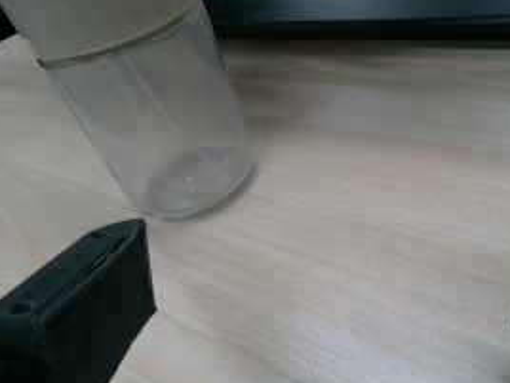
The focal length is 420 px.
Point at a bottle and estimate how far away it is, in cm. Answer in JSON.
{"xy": [118, 37], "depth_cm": 12.9}
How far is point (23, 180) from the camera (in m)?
0.247
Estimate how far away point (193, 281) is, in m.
0.162
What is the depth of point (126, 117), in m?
0.147
